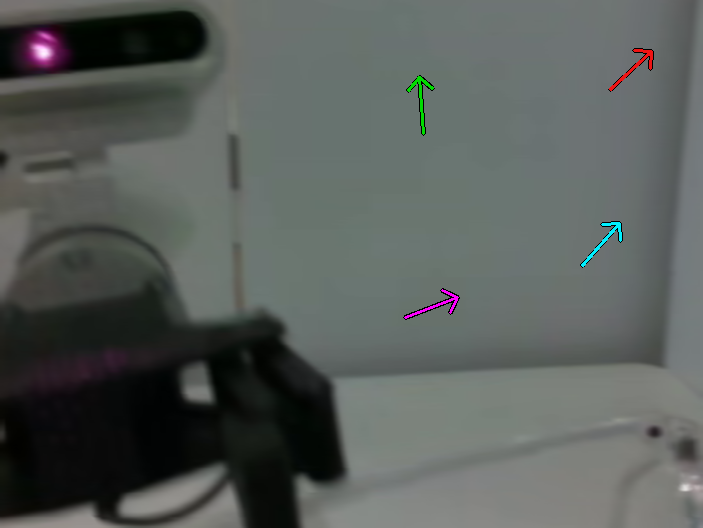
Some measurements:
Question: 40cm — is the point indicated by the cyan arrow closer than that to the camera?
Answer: no

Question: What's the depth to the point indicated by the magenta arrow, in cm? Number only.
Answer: 78.9

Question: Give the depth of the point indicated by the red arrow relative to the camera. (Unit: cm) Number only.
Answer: 73.9

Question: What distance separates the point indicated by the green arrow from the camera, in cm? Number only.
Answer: 72.3

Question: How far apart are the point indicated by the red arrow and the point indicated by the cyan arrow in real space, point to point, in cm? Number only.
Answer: 14.4

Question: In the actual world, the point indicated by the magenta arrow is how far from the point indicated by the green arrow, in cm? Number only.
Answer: 19.0

